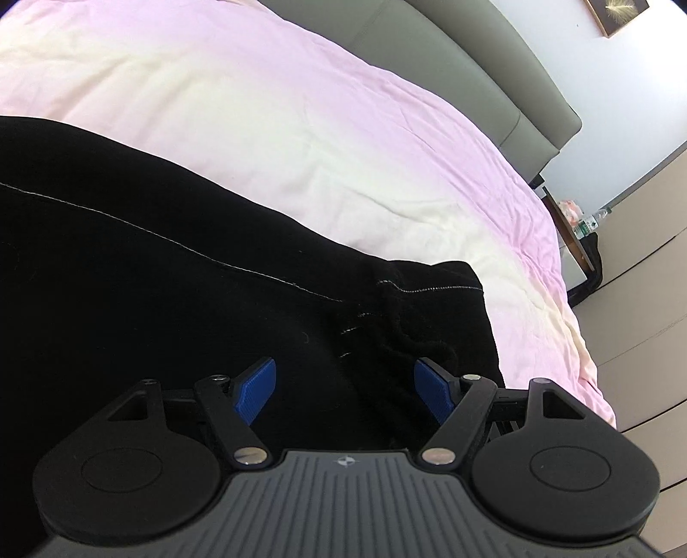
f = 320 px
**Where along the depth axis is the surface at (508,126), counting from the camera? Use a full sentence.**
The surface at (508,126) has a depth from the camera of 107.4 cm.

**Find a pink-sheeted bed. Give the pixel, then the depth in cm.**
(300,106), 41.4 cm

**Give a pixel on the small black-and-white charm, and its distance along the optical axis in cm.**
I can't answer that: there isn't a small black-and-white charm in the photo.

